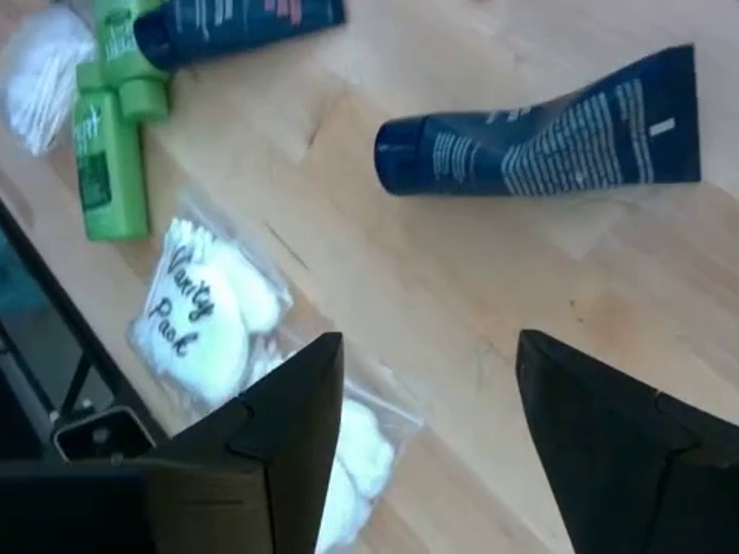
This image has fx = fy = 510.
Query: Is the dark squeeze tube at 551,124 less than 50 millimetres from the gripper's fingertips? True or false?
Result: false
